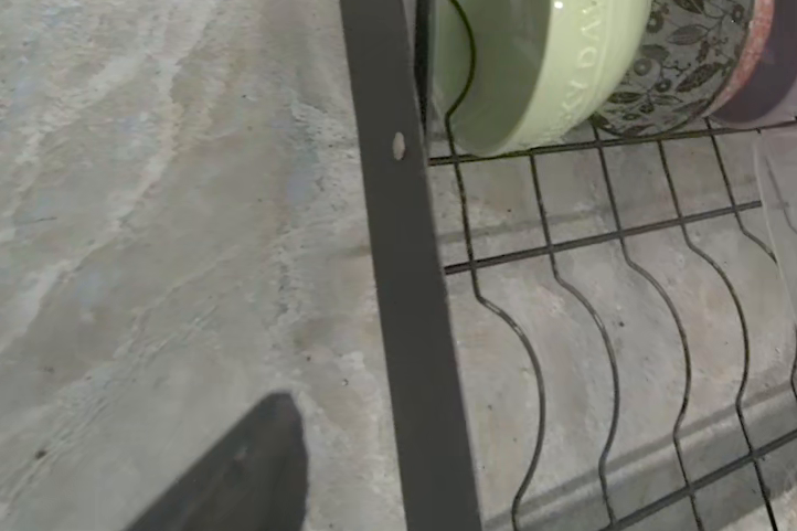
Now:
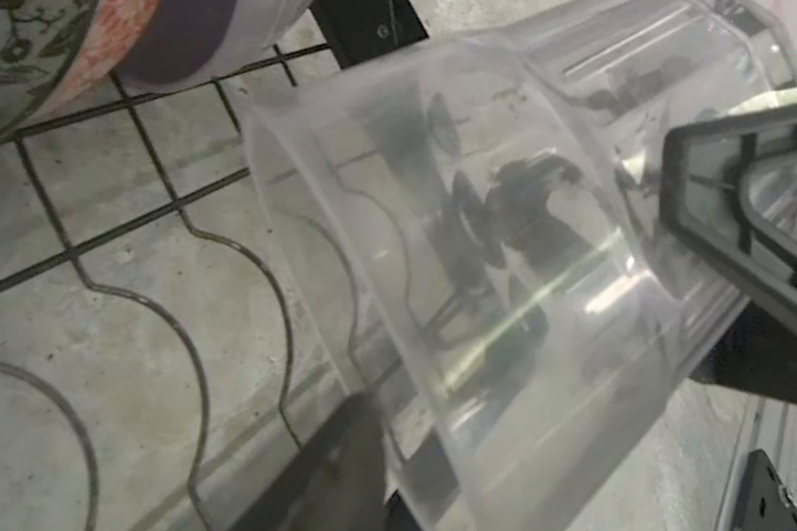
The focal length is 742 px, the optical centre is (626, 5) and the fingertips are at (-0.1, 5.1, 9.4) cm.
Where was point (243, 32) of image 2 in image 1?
[795, 96]
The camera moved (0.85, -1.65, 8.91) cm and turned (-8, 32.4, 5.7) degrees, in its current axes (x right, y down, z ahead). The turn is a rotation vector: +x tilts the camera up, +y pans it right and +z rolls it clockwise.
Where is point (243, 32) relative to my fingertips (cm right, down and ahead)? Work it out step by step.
Match in image 1: (795, 96)
Lens distortion: small
Without the rotation = (795, 96) rotated by (8, -32.4, -5.7) degrees = (366, -5)
Parallax in x = 366 - 243 = 123 px
Pixels from centre = 366 - 626 = -260 px
Depth = (focal length · move right - pixels from centre · move ahead) / parallax = (742 · 0.85 - (-260) · 8.91) / 123 = (630.7 - (-2316.6)) / 123 = 2947.3 / 123 = 24.0 cm
Right of the camera = (x - centre x) · depth / focal length = (243 - 626) · 24.0 / 742 = -12.4 cm
Down from the camera = (y - centre y) · depth / focal length = (32 - 5) · 24.0 / 742 = 0.9 cm
Offset = (right, down, depth) - fingertips = (-12.4, 0.9, 24.0) - (-0.1, 5.1, 9.4) = (-12.3, -4.2, 14.6) cm
Between the fingers? no
